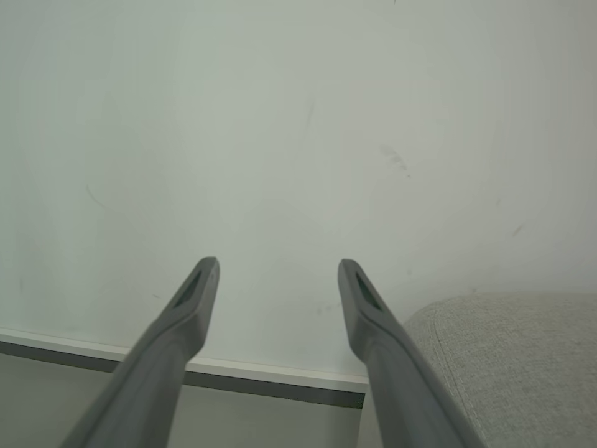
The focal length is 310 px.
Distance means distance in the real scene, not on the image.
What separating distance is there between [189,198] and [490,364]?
1.186ft

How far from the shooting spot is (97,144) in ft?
1.250

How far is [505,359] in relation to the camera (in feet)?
0.670

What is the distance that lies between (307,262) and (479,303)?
21.5cm

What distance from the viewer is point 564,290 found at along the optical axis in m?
0.408

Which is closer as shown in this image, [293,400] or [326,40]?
[326,40]

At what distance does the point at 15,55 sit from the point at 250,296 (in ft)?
1.460

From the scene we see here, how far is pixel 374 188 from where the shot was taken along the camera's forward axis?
375mm

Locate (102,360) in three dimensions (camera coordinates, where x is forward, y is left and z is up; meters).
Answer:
(0.544, 0.370, -0.259)

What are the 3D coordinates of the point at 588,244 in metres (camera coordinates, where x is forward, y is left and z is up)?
(0.379, -0.361, -0.025)

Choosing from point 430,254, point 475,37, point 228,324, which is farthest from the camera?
point 228,324

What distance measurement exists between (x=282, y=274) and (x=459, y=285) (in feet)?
0.793

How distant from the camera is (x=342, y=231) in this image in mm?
402

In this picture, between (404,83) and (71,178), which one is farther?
(71,178)

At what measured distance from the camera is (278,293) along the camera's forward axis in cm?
45.1

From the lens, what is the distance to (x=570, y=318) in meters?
0.226

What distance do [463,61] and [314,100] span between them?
158 millimetres

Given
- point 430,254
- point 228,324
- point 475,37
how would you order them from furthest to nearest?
point 228,324 > point 430,254 > point 475,37

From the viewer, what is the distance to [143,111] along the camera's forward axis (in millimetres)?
359

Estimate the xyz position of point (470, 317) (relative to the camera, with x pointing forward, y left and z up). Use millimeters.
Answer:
(252, -140, -77)

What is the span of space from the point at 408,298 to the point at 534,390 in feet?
0.841

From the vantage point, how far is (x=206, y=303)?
0.088m
